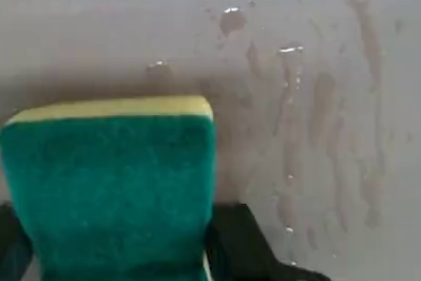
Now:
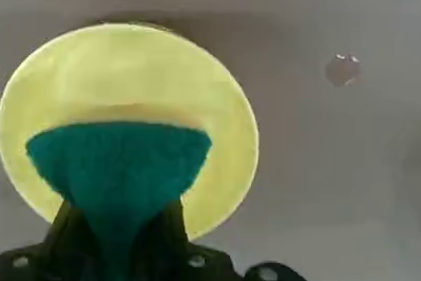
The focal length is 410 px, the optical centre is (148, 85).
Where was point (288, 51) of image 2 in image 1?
out of view
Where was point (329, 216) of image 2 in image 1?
out of view
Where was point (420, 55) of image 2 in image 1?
out of view
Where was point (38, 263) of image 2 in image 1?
on the gripper
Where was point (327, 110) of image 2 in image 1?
out of view
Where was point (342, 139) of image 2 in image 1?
out of view
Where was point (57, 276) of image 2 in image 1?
on the gripper
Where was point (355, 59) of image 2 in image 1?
out of view
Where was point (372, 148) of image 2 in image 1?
out of view
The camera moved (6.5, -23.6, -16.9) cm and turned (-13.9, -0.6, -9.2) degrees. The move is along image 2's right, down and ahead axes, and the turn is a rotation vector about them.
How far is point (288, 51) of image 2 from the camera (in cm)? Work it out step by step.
Same point in image 1: out of view, so can't triangulate
Depth ≈ 20.9 cm
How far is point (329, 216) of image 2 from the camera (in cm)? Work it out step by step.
Same point in image 1: out of view, so can't triangulate
Depth ≈ 24.8 cm
